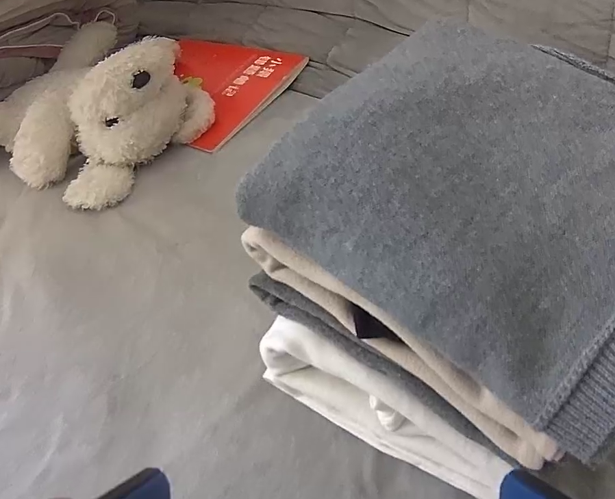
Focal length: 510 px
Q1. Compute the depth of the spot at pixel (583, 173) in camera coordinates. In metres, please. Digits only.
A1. 0.184

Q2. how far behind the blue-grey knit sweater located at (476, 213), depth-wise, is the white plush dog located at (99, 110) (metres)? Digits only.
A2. 0.257

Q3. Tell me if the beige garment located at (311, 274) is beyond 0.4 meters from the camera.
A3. No

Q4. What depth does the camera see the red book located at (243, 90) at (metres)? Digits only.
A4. 0.541

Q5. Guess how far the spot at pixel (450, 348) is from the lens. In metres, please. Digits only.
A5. 0.183

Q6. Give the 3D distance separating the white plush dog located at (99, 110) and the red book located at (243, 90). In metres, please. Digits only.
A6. 0.161

